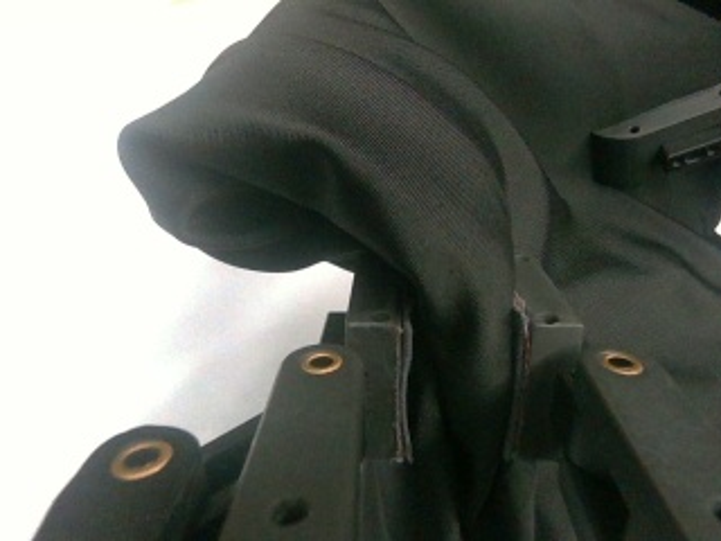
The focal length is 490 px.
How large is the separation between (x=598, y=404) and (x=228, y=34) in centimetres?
40.4

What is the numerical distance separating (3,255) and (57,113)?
0.103 meters

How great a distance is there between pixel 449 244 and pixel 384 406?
2.9 centimetres

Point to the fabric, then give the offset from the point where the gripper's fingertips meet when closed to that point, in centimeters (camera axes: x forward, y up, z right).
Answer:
(460, 280), offset (-3.2, 0.6, -0.1)

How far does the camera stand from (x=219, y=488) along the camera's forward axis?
0.065 metres

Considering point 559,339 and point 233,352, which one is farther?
point 233,352

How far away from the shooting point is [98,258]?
25.7 centimetres

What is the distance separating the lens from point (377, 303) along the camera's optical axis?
0.085 metres

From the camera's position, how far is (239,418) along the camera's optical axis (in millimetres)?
228

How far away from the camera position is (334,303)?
0.273 meters

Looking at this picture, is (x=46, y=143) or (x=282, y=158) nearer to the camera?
(x=282, y=158)

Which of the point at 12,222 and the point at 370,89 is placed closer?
the point at 370,89

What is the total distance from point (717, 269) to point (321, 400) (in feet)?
0.553

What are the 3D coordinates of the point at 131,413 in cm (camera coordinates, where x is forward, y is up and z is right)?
(22.0, -6.3, -9.9)

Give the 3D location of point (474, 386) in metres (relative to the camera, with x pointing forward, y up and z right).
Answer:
(0.081, -0.019, 0.019)

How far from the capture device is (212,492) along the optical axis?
0.212 feet

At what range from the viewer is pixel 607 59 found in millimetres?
149

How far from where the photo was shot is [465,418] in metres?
0.083
